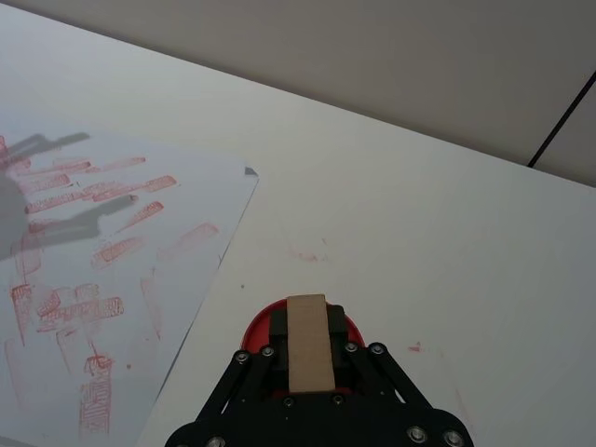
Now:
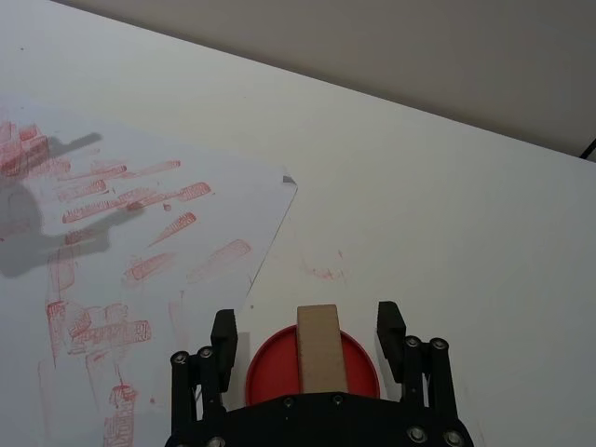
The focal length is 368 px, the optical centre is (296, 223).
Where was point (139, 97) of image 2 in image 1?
[100, 102]
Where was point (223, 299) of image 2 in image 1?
[194, 274]
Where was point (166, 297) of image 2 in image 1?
[137, 275]
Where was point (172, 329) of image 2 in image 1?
[145, 303]
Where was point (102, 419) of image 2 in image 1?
[77, 388]
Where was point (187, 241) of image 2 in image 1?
[156, 226]
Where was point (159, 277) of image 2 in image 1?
[129, 258]
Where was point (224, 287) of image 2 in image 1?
[194, 264]
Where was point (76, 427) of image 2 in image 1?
[50, 398]
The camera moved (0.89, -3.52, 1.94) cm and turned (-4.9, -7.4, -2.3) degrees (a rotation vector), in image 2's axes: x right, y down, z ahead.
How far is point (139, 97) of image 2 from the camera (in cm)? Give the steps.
Match in image 1: (100, 102)
Lens distortion: small
Without the rotation = (100, 102) rotated by (4.9, 7.4, 2.3) degrees = (158, 67)
Shift in y = 67 - 97 = -30 px
Pixels from centre = 67 - 223 = -156 px
Depth = (focal length * move down - pixels from centre * move ahead) / shift = (368 * (-3.52) - (-156) * 1.94) / (-30) = (-1295.36 - (-302.64)) / (-30) = -992.72 / (-30) = 33.1 cm
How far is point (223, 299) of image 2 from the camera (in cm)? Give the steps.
Match in image 1: (194, 274)
Lens distortion: small
Without the rotation = (194, 274) rotated by (4.9, 7.4, 2.3) degrees = (243, 238)
Shift in y = 238 - 299 = -61 px
Pixels from centre = 238 - 223 = 15 px
Depth = (focal length * move down - pixels from centre * move ahead) / shift = (368 * (-3.52) - 15 * 1.94) / (-61) = (-1295.36 - 29.1) / (-61) = -1324.46 / (-61) = 21.7 cm
